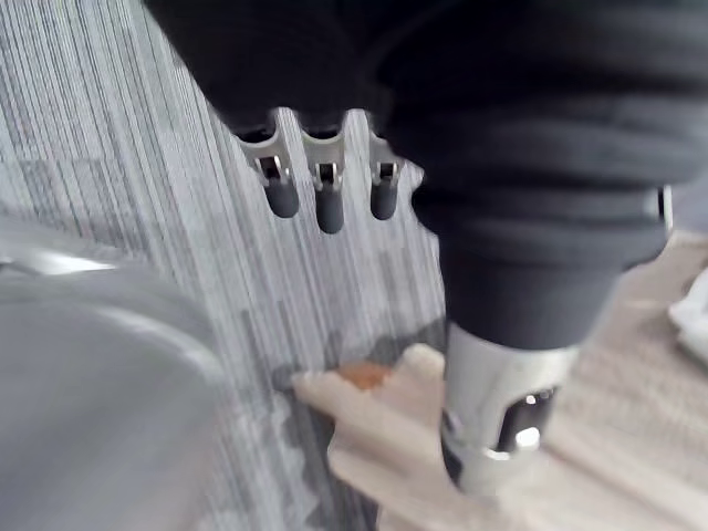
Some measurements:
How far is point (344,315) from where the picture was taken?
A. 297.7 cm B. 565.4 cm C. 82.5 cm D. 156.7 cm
C. 82.5 cm
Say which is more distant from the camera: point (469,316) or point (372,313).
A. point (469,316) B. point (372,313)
B. point (372,313)
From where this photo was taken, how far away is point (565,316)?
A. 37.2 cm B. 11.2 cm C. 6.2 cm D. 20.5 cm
C. 6.2 cm
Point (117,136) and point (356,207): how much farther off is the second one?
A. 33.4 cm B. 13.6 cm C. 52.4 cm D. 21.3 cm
A. 33.4 cm
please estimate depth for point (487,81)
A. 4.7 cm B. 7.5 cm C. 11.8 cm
A. 4.7 cm
